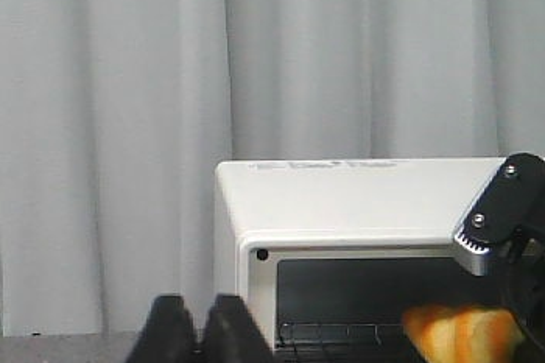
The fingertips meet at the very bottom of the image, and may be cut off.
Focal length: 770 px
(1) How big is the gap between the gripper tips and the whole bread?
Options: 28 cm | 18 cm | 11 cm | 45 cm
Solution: 45 cm
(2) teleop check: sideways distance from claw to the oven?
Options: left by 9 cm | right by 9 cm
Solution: right by 9 cm
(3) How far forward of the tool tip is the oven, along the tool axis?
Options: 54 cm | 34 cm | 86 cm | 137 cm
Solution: 34 cm
